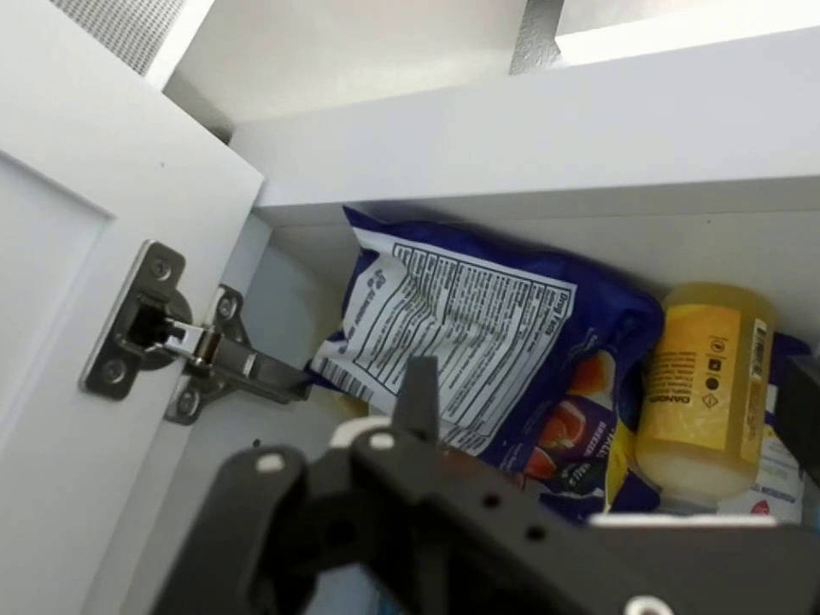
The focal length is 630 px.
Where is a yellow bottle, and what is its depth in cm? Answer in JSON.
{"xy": [700, 425], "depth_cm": 23.7}
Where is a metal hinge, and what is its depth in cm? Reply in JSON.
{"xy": [150, 338], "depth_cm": 26.2}
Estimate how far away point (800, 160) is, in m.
0.185
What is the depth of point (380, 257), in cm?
28.8
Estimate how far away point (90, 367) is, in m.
0.239
